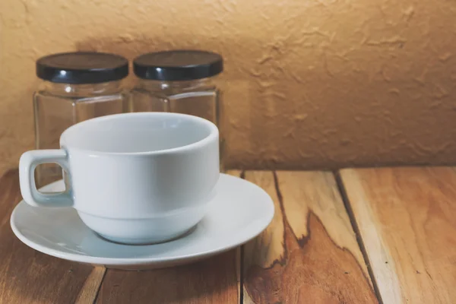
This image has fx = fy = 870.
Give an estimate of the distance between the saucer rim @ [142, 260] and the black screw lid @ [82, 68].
17.4 centimeters.

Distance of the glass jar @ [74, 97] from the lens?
61.7 centimeters.

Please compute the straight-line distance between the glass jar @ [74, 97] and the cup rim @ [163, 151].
17.1 centimeters.

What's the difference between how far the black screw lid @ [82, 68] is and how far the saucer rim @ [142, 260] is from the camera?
12.1 centimeters.

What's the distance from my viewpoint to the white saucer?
49.2 centimeters.

